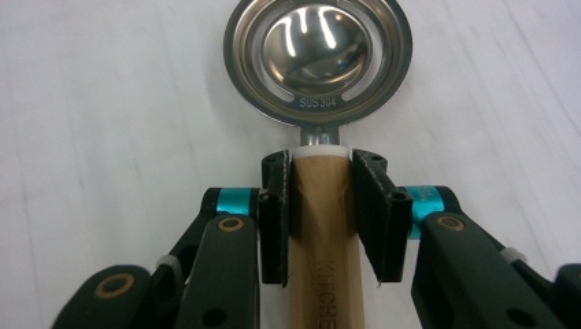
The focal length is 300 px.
[INFO] Euclidean distance pixel column 281, row 240 to pixel column 565, row 96 (metres): 0.135
[INFO] closest to lens, pixel column 565, row 96 or pixel column 470, row 229: pixel column 470, row 229
[INFO] pixel column 281, row 240 z-depth (metres): 0.072
